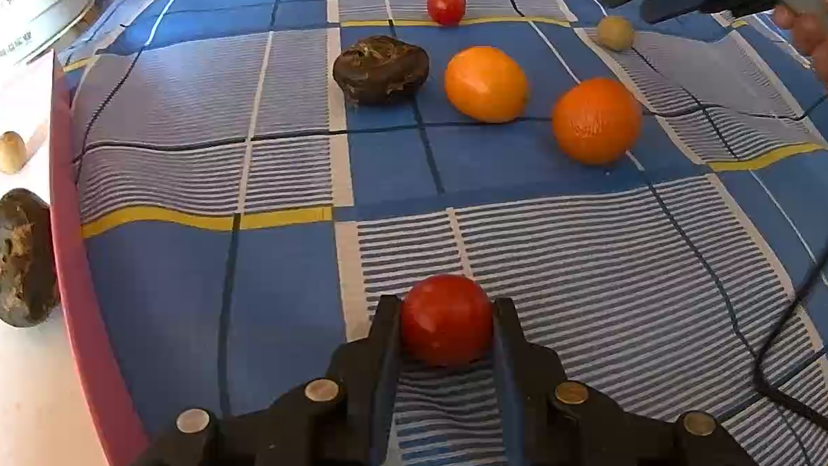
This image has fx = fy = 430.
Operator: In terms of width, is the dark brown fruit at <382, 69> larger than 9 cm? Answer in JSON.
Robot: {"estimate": false}
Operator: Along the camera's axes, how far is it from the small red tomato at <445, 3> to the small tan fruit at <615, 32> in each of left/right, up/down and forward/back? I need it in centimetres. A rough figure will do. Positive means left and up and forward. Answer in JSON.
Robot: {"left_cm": -12, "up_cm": -1, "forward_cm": 1}
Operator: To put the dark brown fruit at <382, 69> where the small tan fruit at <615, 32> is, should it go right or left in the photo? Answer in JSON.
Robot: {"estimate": "right"}
